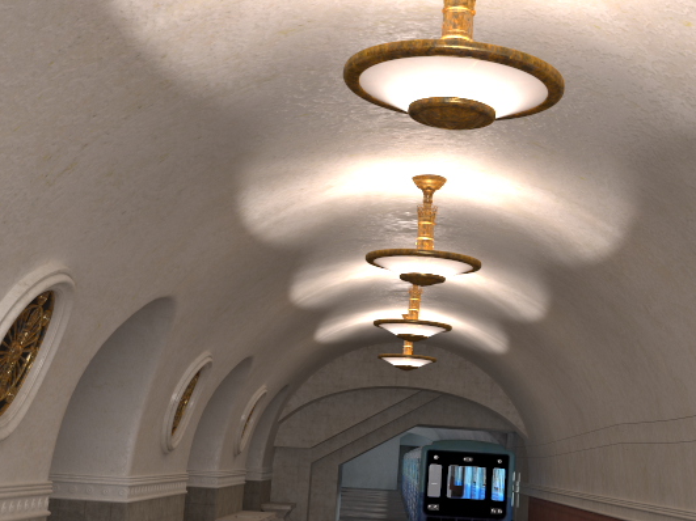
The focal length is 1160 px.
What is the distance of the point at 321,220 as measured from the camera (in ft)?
37.3

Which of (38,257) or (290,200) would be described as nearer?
(38,257)

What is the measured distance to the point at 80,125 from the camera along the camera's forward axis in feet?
20.7

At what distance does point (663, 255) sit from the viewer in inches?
361

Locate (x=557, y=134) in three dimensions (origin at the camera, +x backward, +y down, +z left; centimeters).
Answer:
(-814, -89, -148)

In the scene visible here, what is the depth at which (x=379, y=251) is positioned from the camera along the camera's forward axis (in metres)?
9.77

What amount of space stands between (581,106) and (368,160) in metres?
2.49

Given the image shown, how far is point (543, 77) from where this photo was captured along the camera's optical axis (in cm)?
503

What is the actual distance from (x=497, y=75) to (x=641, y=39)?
1.52 m

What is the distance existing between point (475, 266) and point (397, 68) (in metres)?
5.01

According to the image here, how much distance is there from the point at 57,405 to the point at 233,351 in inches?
241

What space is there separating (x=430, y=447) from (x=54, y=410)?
18473 mm

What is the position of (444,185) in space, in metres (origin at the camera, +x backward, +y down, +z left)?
(-10.39, -0.67, -0.87)

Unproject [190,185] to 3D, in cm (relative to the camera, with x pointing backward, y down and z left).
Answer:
(-837, -53, 109)

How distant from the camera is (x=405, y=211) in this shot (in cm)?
1156

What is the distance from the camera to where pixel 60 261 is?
7.54 meters

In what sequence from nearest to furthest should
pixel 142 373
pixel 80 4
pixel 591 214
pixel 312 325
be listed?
1. pixel 80 4
2. pixel 591 214
3. pixel 142 373
4. pixel 312 325

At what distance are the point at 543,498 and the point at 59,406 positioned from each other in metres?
14.8

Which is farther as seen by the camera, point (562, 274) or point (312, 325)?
point (312, 325)

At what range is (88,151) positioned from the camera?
6659 mm

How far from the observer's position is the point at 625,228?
9.33 m

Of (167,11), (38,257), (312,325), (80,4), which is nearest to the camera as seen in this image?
(80,4)

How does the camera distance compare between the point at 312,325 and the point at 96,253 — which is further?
the point at 312,325
